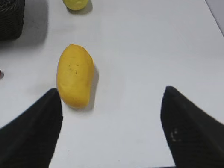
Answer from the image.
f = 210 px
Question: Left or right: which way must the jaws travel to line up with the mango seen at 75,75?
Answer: left

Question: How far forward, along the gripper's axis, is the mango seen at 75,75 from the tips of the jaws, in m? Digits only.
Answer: 0.175

